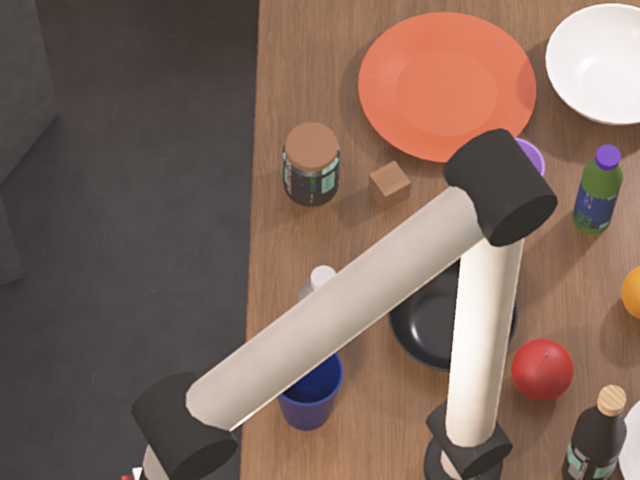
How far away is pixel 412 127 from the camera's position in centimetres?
255.9

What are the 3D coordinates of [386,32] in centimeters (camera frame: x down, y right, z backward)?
(-28.3, 9.1, -261.2)

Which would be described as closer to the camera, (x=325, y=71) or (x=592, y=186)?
(x=592, y=186)

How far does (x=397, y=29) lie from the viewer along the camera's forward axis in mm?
2616

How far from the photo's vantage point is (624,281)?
2.41m

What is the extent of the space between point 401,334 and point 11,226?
1245 mm

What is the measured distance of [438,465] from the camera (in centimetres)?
230.1

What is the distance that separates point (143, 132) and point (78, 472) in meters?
0.68

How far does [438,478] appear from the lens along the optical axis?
229.3 centimetres

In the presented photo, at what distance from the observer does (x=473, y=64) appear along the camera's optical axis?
2.61 metres

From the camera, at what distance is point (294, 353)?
1.73m

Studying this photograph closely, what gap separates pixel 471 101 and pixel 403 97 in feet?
0.30

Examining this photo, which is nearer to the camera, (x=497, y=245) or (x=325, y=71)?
(x=497, y=245)

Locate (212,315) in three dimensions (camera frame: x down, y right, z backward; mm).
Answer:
(133, -189, -3365)

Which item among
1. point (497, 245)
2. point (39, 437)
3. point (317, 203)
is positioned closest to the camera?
point (497, 245)

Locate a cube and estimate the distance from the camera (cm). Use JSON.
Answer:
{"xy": [389, 185], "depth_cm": 247.8}

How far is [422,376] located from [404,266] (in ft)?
2.33

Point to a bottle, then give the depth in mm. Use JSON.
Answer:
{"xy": [598, 191], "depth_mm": 2393}

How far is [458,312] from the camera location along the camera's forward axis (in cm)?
192.1
